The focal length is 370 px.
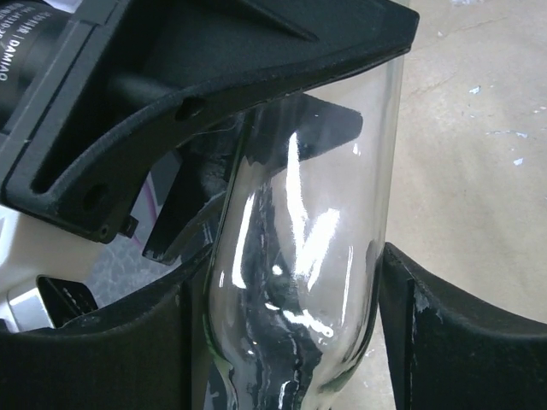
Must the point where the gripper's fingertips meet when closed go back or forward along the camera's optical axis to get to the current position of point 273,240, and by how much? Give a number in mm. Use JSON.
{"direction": "back", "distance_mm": 31}

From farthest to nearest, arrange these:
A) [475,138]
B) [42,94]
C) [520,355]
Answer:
[475,138]
[42,94]
[520,355]

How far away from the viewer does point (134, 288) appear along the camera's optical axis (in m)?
0.502

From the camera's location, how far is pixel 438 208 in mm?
310

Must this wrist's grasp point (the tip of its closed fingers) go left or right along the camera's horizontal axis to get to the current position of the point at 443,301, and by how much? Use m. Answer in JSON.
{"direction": "right", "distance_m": 0.029}

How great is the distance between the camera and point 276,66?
0.365 feet

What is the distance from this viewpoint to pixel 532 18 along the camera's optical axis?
28.5 cm

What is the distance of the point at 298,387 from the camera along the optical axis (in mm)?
111

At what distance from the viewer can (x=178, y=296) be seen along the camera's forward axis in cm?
9.2

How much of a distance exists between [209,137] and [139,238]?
1.171 feet

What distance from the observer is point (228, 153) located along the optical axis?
0.580 ft

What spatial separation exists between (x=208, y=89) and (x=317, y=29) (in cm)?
4.2

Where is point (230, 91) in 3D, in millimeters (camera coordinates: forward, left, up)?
(105, 12, 31)

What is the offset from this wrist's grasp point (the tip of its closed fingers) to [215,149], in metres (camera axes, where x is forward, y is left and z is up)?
(0.029, 0.037, 0.044)

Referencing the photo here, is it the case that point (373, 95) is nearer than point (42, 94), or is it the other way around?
point (42, 94)

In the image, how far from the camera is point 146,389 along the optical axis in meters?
0.073

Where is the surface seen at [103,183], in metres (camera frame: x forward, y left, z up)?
(0.097, 0.043, 0.005)

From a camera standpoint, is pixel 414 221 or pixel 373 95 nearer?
pixel 373 95

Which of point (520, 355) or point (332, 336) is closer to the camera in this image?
point (520, 355)

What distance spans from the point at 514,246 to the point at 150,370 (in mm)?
294

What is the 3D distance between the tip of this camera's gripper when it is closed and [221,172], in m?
0.054

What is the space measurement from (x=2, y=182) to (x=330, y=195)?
8.5 centimetres

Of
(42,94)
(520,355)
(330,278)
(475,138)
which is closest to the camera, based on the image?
(520,355)

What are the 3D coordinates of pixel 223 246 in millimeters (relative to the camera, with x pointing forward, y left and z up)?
(124, 16, -14)

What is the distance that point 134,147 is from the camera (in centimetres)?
9.8

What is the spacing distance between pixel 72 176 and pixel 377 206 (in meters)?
0.089

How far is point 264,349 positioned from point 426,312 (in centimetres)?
5.2
